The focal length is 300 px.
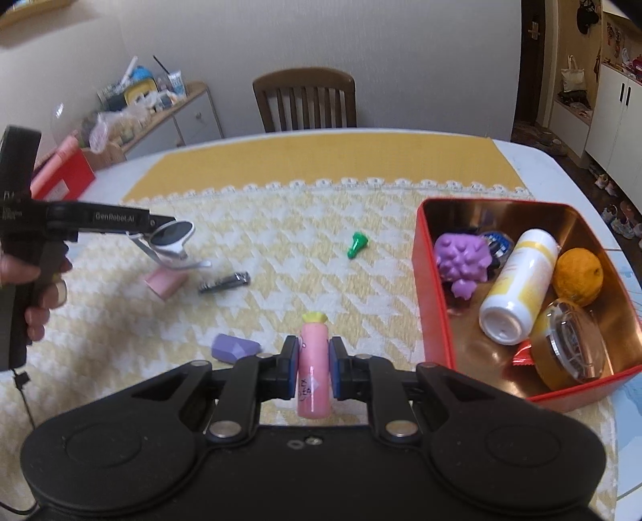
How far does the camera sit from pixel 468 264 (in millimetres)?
212

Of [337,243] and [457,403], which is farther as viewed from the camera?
[337,243]

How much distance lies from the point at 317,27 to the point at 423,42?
1.308 feet

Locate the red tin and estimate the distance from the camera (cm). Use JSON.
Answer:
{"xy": [437, 321], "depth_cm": 17.8}

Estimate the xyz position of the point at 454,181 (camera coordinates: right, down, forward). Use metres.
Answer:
(0.186, -0.123, 0.356)

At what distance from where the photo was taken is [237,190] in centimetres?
41.4

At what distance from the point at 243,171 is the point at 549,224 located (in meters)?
0.434

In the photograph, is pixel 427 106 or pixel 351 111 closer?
pixel 351 111

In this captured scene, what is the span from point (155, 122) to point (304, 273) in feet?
2.791

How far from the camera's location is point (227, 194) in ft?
1.352

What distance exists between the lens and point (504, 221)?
25.1cm

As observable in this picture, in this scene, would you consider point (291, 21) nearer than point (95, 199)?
No

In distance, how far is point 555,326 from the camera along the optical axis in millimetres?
160

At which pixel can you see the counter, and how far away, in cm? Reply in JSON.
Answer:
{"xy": [281, 248], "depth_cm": 32.0}

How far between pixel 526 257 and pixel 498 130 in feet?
3.887

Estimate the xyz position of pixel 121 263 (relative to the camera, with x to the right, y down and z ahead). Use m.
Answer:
(-0.267, -0.013, 0.351)

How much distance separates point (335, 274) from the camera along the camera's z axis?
285 millimetres

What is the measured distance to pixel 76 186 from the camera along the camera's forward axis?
561mm

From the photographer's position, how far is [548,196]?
32.5cm
